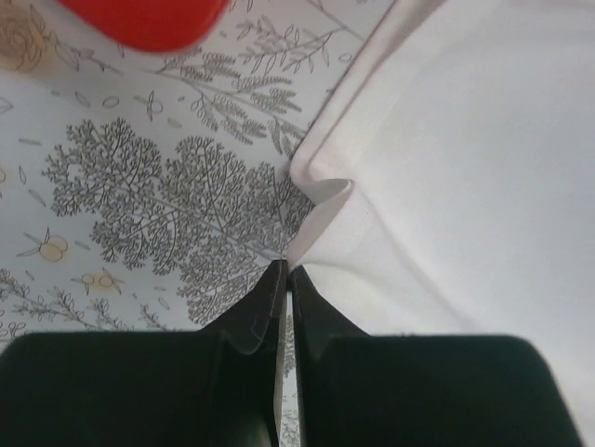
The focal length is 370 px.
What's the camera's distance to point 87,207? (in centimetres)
approx. 18.1 cm
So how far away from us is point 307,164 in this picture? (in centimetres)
approx. 19.0 cm
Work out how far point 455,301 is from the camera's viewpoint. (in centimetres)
approx. 23.7 cm
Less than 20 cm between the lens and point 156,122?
yes
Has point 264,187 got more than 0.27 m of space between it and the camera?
no
